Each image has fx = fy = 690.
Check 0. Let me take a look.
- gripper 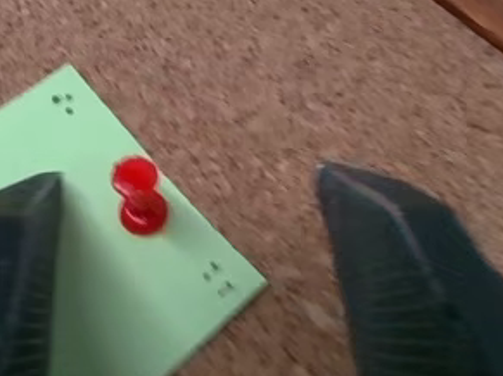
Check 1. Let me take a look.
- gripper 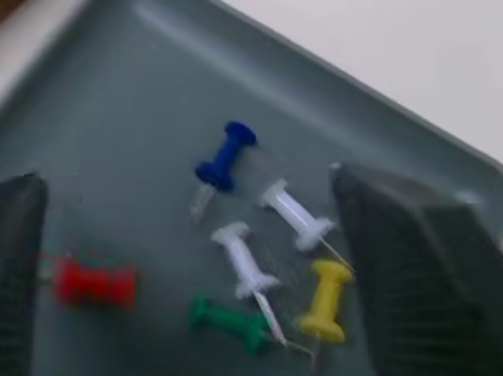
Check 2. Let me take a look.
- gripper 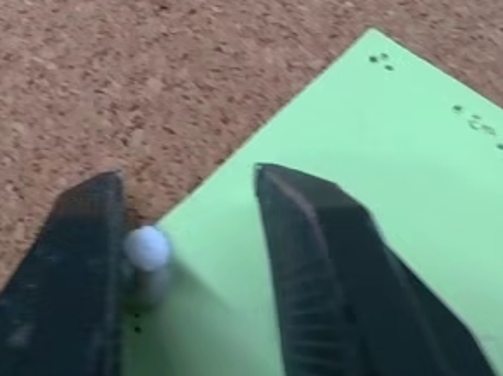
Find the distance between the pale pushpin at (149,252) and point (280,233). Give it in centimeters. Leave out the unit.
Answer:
2
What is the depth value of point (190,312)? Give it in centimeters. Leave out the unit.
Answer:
10
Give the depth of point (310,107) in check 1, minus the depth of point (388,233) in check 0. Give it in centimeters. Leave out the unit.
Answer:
5
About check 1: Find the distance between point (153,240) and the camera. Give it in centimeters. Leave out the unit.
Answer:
13
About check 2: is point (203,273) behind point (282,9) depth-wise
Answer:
nope
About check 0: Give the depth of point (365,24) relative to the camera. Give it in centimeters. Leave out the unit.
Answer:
13
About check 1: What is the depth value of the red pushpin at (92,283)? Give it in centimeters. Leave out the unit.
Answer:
12
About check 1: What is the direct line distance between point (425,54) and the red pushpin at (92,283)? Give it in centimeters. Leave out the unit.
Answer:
9
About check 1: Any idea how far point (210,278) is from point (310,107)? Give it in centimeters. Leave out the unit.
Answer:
4
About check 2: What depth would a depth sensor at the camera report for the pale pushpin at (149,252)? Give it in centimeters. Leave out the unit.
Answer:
10
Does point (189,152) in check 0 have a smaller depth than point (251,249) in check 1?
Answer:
yep
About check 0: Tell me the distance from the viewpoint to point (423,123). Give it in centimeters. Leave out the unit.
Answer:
12
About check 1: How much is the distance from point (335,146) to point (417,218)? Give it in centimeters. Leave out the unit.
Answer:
7
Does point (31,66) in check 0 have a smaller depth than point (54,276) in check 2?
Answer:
nope
